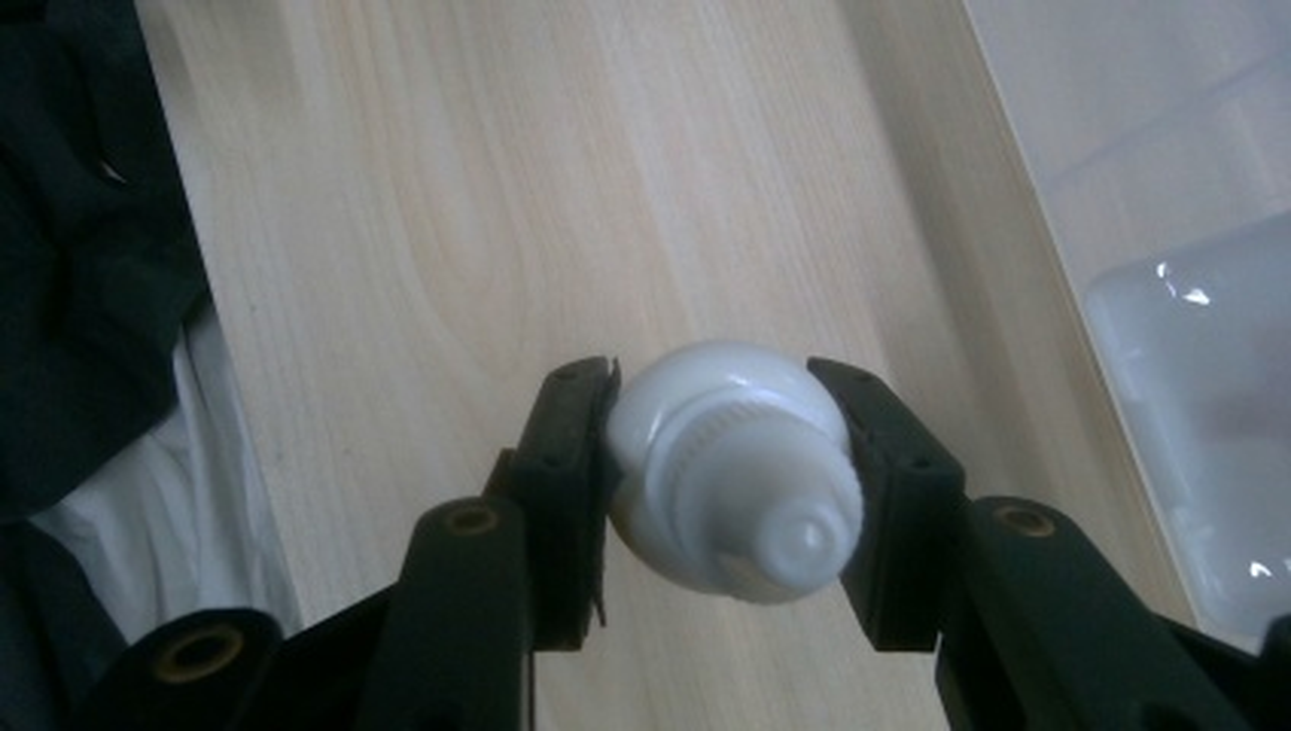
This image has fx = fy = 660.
depth check: moving the small white stepped cap located at 738,497 to the white cloth located at 168,531, does it go closer to the camera or farther from it?
A: closer
B: farther
=> B
Is the small white stepped cap located at 738,497 too wide for gripper fingers that max out at 6.3cm?
A: Yes
B: No
=> B
With the small white stepped cap located at 738,497 as the goal, is the required motion of the white cloth located at 168,531 to the left or to the right in the image?
A: left
B: right
=> B
